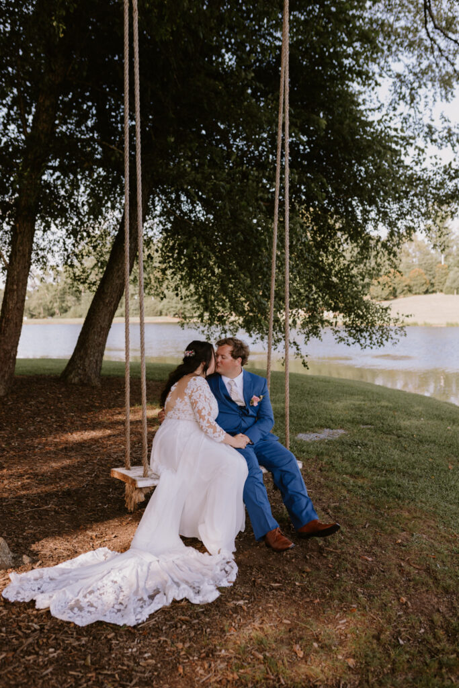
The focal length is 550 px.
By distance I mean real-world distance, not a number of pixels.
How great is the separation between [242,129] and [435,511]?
630 cm

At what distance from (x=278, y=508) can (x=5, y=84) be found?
771 centimetres

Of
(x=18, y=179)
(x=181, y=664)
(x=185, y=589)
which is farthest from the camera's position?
(x=18, y=179)

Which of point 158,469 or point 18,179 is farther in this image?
point 18,179

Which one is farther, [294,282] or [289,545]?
[294,282]

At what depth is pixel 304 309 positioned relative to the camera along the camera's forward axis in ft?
32.1

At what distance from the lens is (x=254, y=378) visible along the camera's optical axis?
4.35m

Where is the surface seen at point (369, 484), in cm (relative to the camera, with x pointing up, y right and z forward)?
(-143, 143, 562)

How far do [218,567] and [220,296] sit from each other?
5.82m

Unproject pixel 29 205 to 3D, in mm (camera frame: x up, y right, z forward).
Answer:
(1994, -2878, 7918)

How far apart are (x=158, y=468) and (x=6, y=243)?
8.46 meters

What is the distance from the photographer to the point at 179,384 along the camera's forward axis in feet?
13.0

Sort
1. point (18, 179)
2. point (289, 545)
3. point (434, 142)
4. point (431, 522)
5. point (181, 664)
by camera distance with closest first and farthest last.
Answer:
point (181, 664)
point (289, 545)
point (431, 522)
point (18, 179)
point (434, 142)

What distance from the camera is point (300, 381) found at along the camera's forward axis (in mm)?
13258

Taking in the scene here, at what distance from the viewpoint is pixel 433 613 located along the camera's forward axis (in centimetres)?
311

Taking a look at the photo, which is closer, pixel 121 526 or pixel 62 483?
pixel 121 526

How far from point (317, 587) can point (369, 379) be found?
15600 millimetres

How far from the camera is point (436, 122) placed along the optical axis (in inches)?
436

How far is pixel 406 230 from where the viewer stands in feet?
37.4

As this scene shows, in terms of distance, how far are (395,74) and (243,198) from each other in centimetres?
527

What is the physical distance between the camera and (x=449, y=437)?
809 cm

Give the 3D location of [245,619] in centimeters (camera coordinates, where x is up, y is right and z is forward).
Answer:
(-145, 8, 290)

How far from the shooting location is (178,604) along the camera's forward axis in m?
3.02
